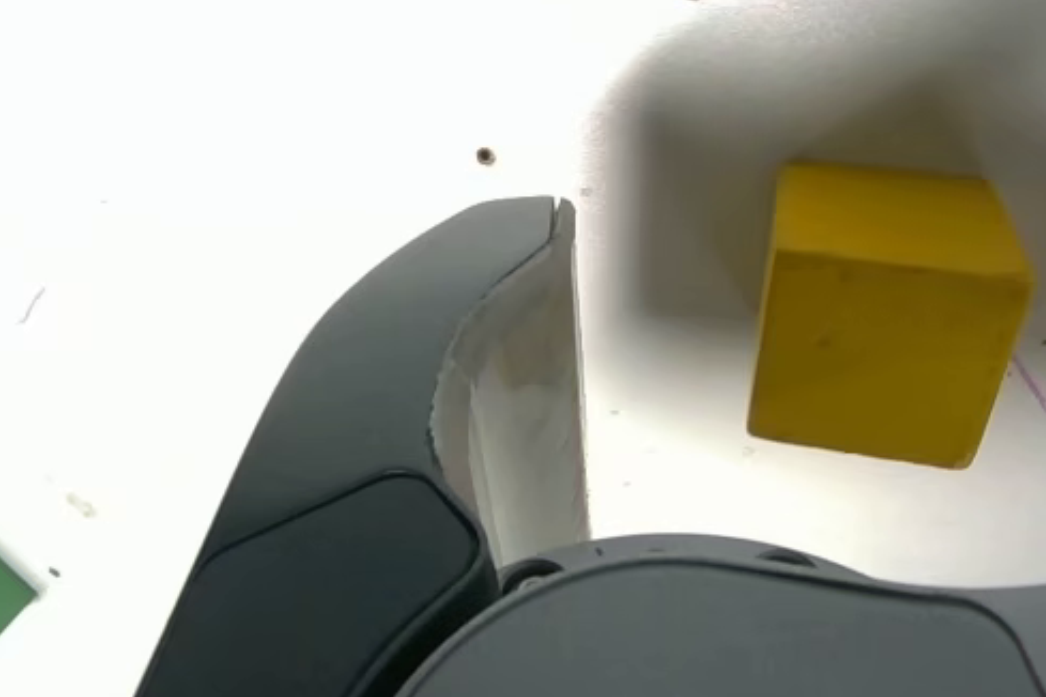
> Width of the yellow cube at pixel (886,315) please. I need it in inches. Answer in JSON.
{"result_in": 1.6}
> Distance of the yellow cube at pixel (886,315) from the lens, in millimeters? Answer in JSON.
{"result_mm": 139}
